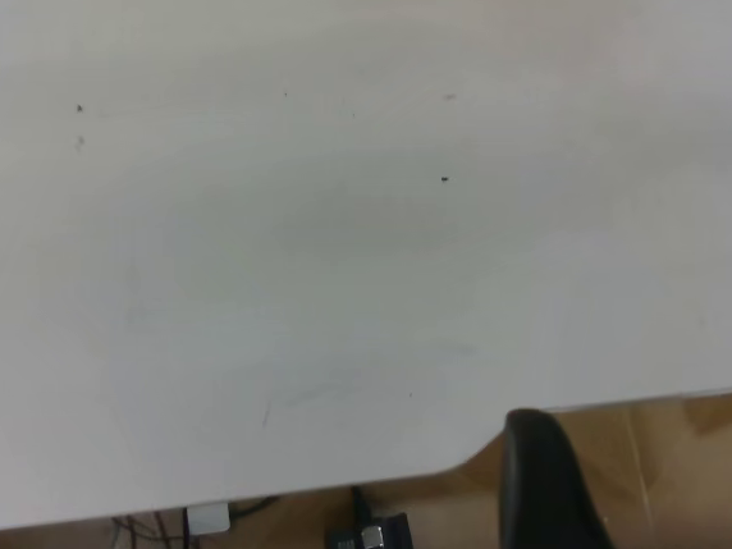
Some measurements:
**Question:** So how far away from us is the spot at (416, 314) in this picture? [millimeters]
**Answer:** 426

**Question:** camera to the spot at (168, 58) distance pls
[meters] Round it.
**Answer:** 0.47

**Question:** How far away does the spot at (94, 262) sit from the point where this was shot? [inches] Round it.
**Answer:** 17

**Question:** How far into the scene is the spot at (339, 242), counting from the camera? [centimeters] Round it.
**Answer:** 44

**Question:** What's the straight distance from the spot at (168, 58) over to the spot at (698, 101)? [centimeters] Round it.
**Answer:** 31

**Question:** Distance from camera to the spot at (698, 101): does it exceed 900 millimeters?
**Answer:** no

